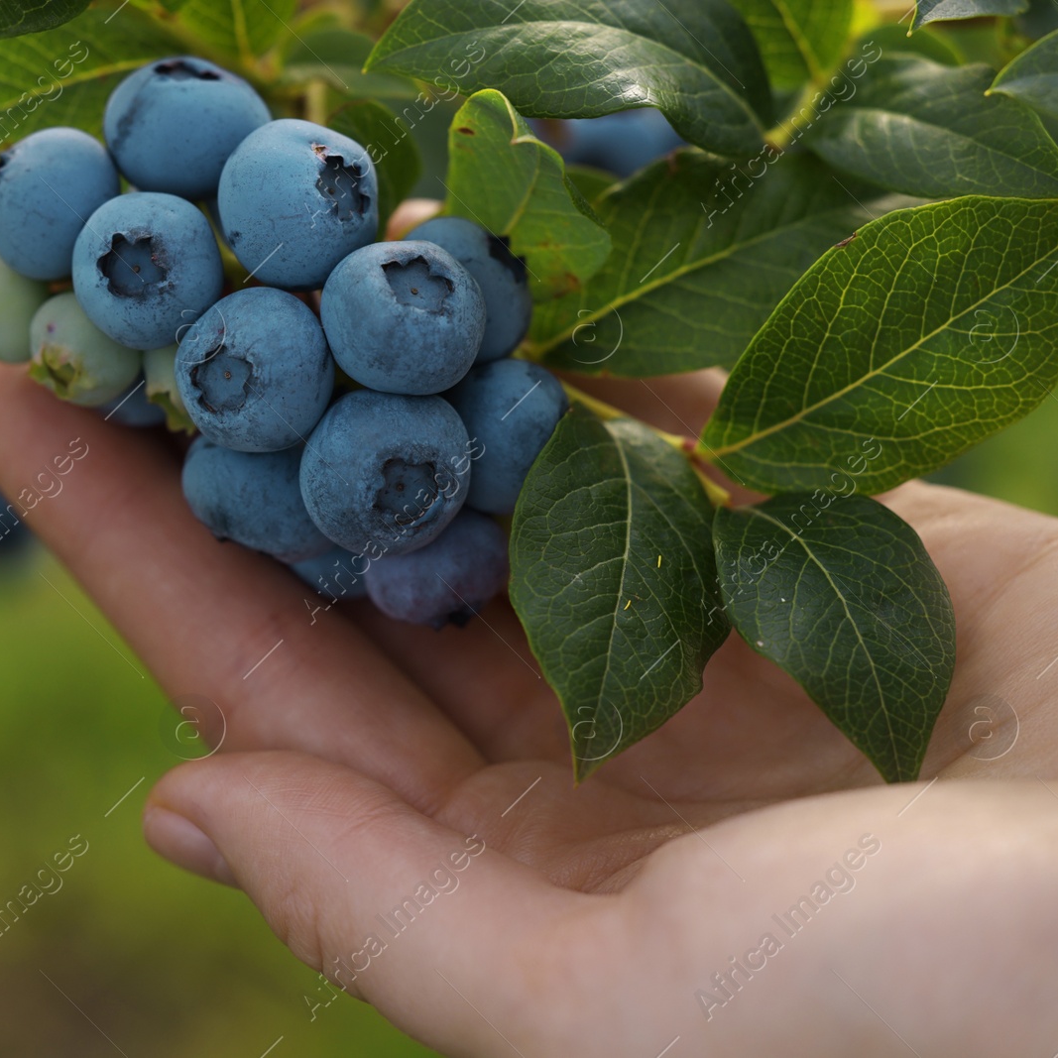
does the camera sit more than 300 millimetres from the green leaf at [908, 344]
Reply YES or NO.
NO
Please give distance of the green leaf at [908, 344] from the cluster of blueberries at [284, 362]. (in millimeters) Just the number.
59
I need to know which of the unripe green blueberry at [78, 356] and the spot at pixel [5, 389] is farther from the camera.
spot at pixel [5, 389]
